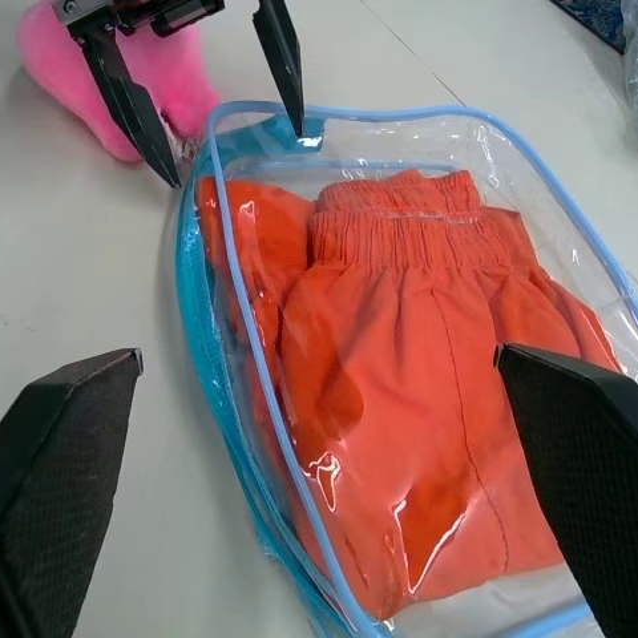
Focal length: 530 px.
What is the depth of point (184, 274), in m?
0.218
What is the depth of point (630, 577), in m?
0.064
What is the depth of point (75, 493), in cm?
7.1
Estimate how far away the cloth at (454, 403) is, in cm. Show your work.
Actual size: about 18.6 cm
Edge pixels: (384, 181), (508, 574)
Apparent size = sqrt((508 - 384)^2 + (574 - 181)^2) = 412 px
Depth = focal length * actual size / apparent size = 530 * 18.6 / 412 = 23.9 cm
